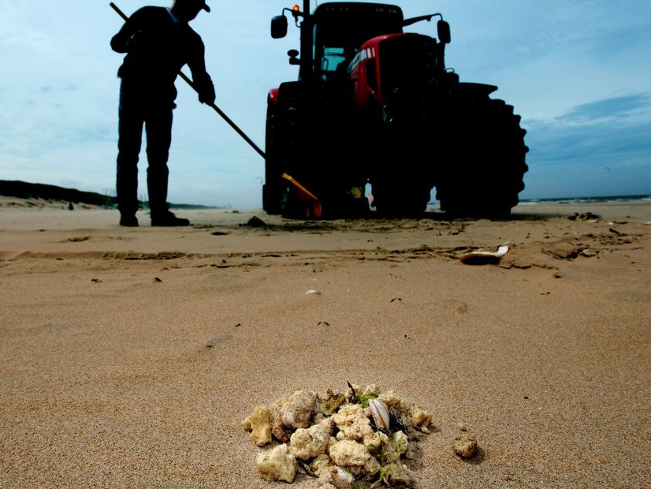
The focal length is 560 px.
Going by depth from the camera, is the surface at x=324, y=59 the nearer one relative to the dark trousers at pixel x=156, y=144? Format: JSON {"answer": false}
camera to the surface at x=404, y=198 distance pls
(Unit: metres) Format: JSON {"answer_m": 5.23}
From the dark trousers at pixel x=156, y=144, how far is the surface at x=324, y=59? (Unit: metres) Format: JSON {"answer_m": 2.26}
Calculate the distance from the surface at x=436, y=101 to the surface at x=456, y=167. (Unit: metres) Format: JSON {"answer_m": 0.66}
What's the camera depth reading for the surface at x=456, y=167? (Unit: metres) Format: JSON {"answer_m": 5.09}
does the surface at x=436, y=101 exceed 9.3 meters in distance from the camera
Format: JSON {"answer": false}
